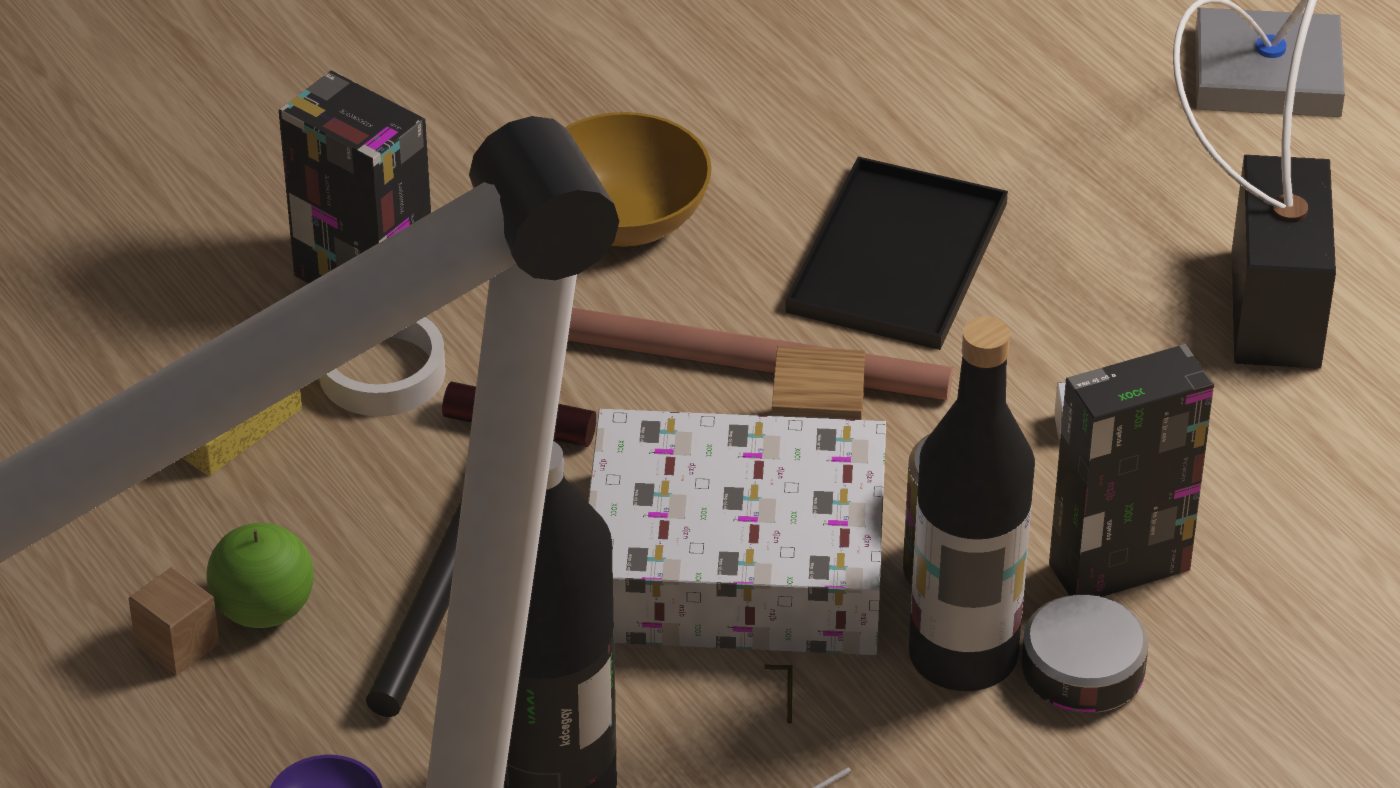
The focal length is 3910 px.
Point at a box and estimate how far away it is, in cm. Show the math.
Pixel: (349, 172)
Endpoints: (285, 180), (427, 166)
Size in the image = sqrt((427 - 285)^2 + (180 - 166)^2) = 143 px
Real size ≈ 11.1 cm
Depth = focal length * real size / size in the image = 3910 * 11.1 / 143 = 303.5 cm
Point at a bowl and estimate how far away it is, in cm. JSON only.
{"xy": [645, 171], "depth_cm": 305.6}
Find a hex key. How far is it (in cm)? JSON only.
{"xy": [789, 687], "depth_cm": 268.0}
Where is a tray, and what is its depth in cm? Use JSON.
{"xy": [897, 252], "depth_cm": 300.1}
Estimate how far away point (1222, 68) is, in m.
3.124
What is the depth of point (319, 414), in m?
2.876
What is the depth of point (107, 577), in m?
2.758
